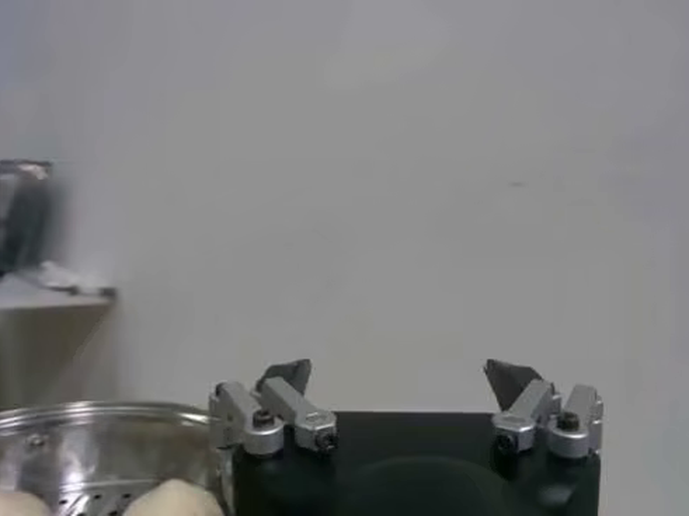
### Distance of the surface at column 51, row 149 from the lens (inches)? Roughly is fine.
43 in

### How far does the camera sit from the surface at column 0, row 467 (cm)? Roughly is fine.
37 cm

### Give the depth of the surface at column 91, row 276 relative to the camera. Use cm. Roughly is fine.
101 cm

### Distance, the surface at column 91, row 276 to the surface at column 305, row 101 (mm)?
663 mm

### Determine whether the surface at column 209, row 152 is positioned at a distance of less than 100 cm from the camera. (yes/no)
yes

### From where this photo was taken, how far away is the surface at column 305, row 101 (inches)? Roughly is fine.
25 in

